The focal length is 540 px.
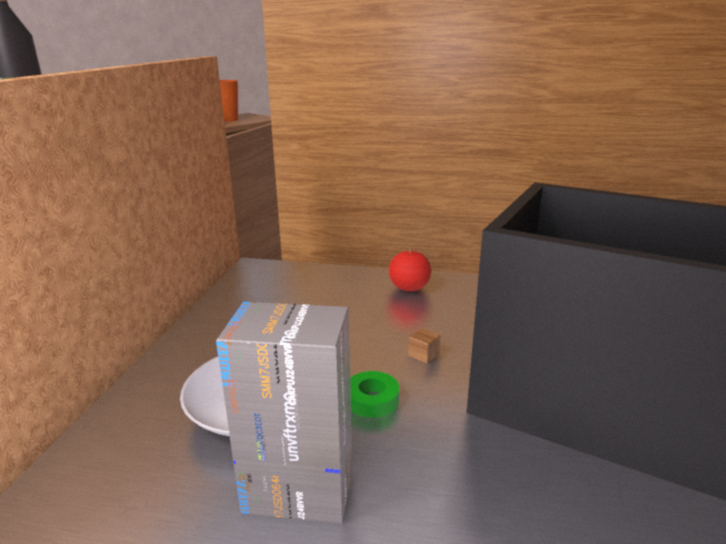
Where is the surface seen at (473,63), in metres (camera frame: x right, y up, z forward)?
(0.213, 0.405, 1.041)

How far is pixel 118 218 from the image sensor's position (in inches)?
26.23

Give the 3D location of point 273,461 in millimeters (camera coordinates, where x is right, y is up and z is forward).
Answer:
(-75, -161, 454)

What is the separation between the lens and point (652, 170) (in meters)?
1.059

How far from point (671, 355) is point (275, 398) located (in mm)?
344

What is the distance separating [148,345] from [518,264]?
20.47 inches

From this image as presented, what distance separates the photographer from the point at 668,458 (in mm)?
508

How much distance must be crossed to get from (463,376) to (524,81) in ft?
2.117

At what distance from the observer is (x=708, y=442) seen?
0.483m

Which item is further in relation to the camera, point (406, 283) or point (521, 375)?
point (406, 283)

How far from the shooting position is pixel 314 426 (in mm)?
433

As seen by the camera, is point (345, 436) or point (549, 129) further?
point (549, 129)

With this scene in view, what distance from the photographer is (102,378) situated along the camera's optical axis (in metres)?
0.657

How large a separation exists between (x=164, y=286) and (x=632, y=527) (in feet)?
2.109

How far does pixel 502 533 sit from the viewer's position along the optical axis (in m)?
0.465

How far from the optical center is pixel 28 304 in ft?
1.758

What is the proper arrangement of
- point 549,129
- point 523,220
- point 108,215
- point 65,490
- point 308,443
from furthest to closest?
point 549,129, point 108,215, point 523,220, point 65,490, point 308,443

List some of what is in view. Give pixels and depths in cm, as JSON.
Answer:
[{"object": "box", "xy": [289, 408], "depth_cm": 42.8}, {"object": "block", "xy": [424, 345], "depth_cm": 69.1}]
